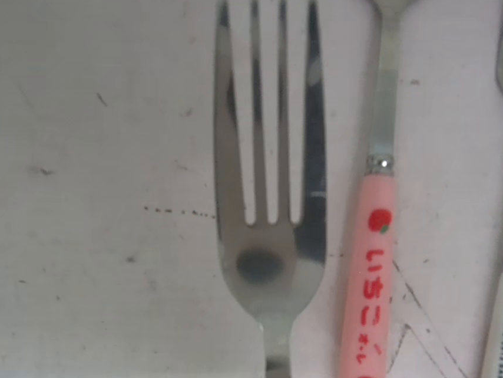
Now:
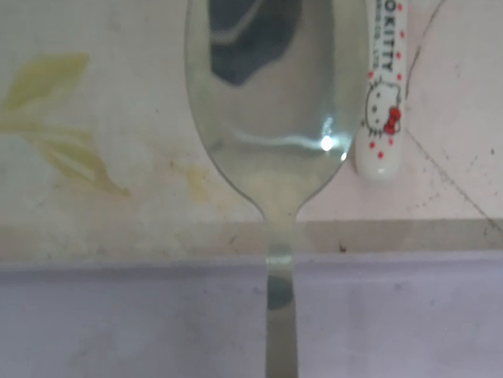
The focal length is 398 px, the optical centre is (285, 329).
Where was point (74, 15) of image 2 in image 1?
[223, 371]
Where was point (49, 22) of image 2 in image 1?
[201, 377]
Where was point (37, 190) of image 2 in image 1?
out of view
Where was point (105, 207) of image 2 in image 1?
out of view
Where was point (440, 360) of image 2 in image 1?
out of view
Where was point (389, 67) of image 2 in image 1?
out of view
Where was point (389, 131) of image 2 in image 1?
out of view
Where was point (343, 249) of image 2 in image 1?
out of view
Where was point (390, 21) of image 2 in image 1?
out of view
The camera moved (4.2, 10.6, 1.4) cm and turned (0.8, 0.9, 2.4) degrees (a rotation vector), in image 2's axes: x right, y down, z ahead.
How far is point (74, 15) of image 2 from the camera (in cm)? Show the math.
In image 1: (223, 371)
Lens distortion: small, but non-square pixels can throw off triangulation
Depth ≈ 12.1 cm
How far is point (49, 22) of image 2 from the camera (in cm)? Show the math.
In image 1: (201, 377)
Lens distortion: small, but non-square pixels can throw off triangulation
Depth ≈ 12.1 cm
